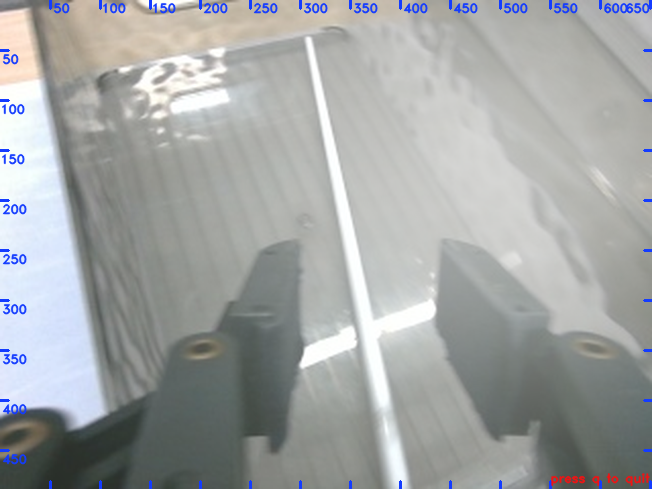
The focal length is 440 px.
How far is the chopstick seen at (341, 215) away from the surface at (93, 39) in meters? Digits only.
0.158
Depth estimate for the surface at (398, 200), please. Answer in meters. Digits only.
0.217
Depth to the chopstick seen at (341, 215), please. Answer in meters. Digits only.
0.210
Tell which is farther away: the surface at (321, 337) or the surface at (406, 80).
surface at (406, 80)
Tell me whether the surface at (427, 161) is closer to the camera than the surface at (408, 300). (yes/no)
no
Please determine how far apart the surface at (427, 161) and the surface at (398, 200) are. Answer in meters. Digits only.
0.030
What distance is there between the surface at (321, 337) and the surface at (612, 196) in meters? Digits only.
0.173
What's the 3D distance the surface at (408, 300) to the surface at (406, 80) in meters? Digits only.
0.139
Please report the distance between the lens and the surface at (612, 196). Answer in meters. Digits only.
0.230
